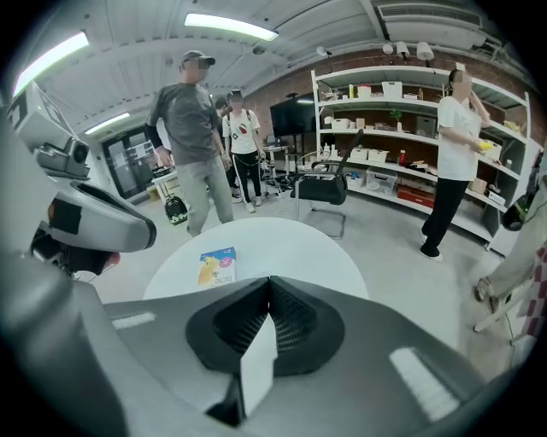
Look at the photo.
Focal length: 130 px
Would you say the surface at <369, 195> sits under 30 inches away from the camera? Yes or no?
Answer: no
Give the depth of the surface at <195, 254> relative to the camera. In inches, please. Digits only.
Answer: 12.8
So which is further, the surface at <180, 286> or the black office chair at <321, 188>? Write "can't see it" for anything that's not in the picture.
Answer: black office chair at <321, 188>
